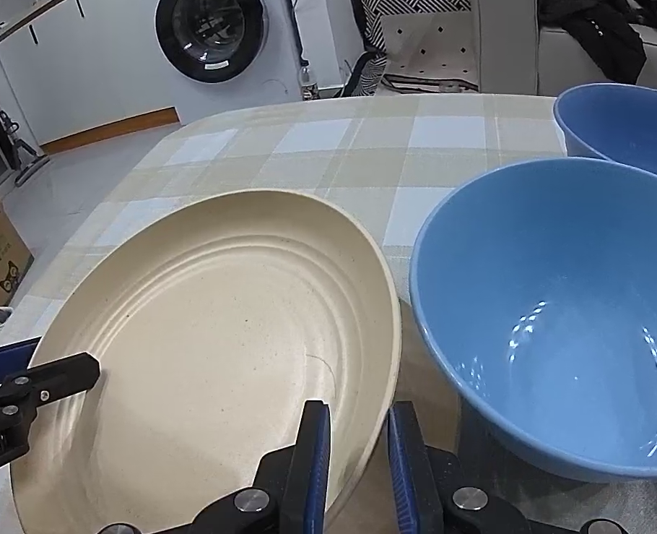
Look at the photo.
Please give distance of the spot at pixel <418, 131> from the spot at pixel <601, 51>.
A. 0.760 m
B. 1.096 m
B
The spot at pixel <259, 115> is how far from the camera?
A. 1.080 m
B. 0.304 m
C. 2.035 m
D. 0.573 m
D
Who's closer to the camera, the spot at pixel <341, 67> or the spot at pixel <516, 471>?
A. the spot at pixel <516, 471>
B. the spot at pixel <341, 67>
A
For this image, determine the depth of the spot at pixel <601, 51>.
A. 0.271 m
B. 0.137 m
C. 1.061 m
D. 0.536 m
C
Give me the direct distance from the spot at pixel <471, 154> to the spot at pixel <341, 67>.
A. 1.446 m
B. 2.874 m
A
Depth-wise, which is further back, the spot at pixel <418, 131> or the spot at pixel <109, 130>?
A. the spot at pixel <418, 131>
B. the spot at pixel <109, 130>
B
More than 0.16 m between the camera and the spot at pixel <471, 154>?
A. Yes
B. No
A
